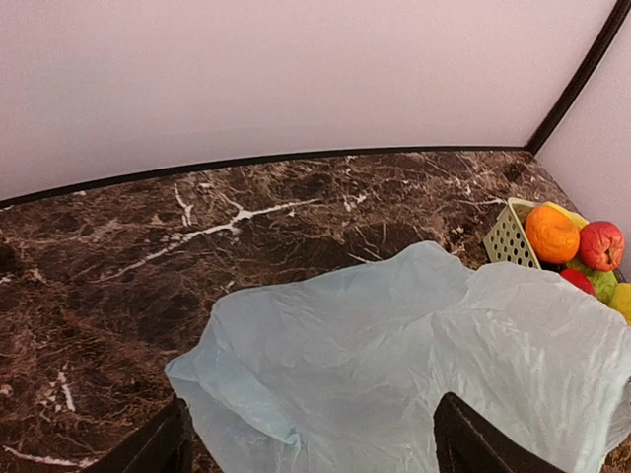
fingertip-to-red apple at (x=601, y=248) distance = 16.2 inches
fingertip distance (the orange fruit at (x=553, y=234)) = 14.9 inches
